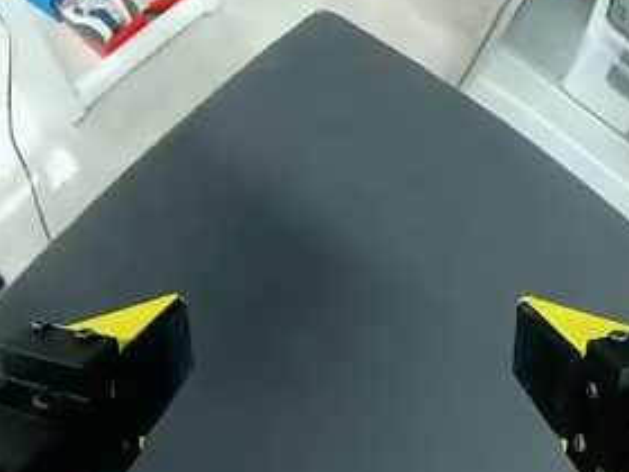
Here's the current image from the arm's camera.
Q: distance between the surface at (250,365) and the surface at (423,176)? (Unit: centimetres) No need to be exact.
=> 17 centimeters or so.
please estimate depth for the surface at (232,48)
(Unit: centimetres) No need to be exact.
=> 128 centimeters, roughly.
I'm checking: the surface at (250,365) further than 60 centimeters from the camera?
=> No
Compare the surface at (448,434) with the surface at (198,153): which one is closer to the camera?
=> The surface at (448,434) sits closer.
